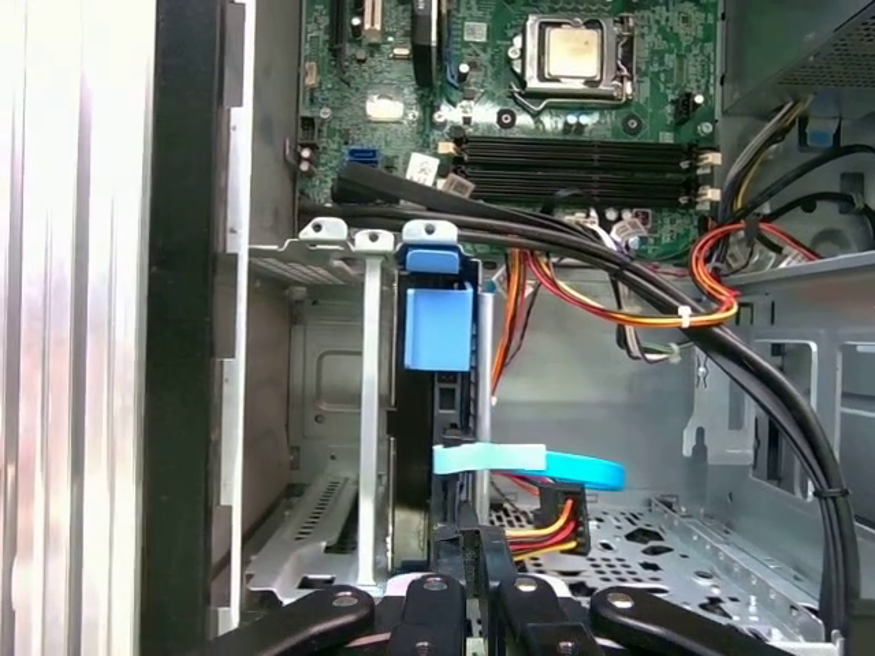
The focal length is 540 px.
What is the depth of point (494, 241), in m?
0.246
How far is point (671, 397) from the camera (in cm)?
33.5
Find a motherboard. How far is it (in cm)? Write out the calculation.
Position in the image: (536, 99)
Endpoints: (302, 117), (714, 131)
Apparent span = sqrt((714 - 302)^2 + (131 - 117)^2) = 412 px
Physical span: about 24.1 cm
Distance = focal length * physical span / apparent span = 540 * 24.1 / 412 = 31.6 cm
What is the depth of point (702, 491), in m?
0.330
